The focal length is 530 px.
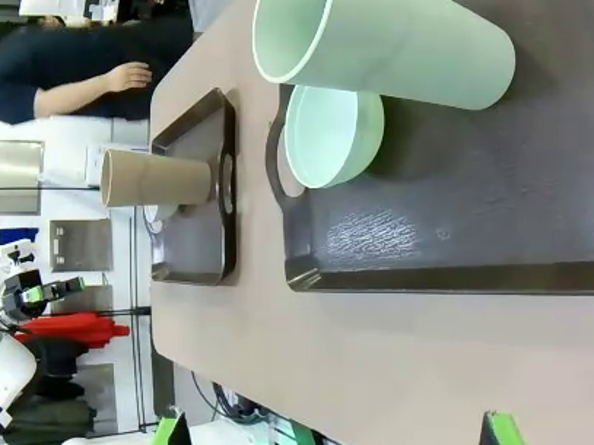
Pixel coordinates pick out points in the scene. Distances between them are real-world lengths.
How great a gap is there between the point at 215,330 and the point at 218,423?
0.309 m

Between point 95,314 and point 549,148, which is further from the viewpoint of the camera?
point 95,314

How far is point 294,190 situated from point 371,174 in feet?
0.397

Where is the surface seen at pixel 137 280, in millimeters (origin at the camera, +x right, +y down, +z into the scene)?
(-1333, 468, 4276)

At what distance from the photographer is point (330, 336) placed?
20.76 inches

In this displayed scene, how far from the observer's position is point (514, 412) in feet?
1.082

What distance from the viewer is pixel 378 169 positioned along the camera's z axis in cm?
46.1

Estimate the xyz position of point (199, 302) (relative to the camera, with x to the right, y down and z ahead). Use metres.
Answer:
(-0.163, 0.131, 0.858)

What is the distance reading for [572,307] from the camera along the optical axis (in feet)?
0.973

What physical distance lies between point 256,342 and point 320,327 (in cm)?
15.9

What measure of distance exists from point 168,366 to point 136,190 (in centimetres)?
358.8

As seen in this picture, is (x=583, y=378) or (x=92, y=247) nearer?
(x=583, y=378)

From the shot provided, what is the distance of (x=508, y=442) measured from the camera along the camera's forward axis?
107 mm

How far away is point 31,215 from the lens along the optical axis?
3.838 m

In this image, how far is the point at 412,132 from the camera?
0.423m

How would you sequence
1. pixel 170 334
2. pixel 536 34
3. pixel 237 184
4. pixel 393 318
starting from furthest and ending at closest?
pixel 170 334, pixel 237 184, pixel 393 318, pixel 536 34

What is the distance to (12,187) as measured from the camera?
3.757 m

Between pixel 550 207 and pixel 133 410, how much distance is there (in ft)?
14.609

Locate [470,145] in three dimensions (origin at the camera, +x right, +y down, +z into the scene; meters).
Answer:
(0.125, -0.058, 0.369)

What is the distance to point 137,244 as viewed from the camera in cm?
428.3

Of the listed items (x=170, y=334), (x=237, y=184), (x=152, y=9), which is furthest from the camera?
(x=152, y=9)

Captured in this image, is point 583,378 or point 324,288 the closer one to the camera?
point 583,378

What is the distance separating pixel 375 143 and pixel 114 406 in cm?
429.8
